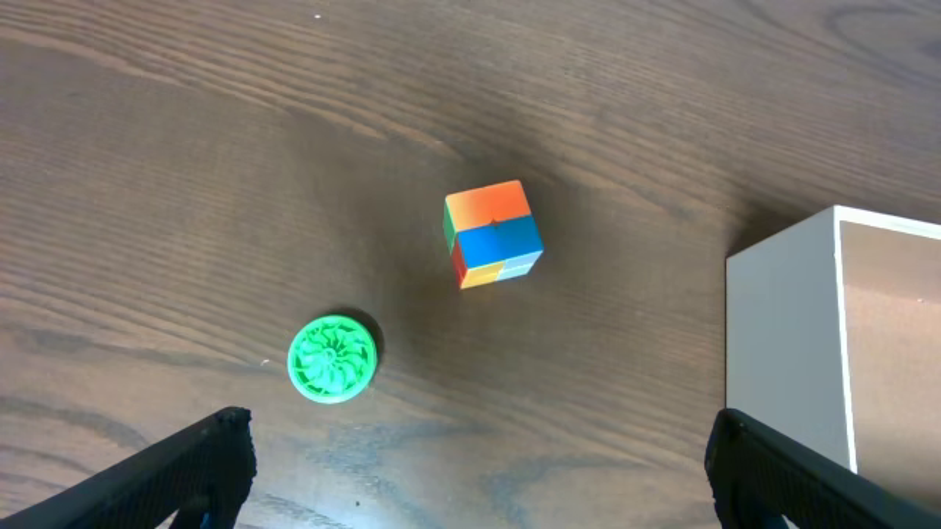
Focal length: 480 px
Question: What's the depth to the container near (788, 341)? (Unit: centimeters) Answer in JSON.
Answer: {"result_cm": 27.7}

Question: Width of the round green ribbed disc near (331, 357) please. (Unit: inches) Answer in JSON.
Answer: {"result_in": 2.1}

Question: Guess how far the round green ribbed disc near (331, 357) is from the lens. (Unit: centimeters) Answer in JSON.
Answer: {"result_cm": 28.2}

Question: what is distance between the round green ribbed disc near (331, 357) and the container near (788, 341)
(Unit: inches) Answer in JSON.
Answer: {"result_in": 10.6}

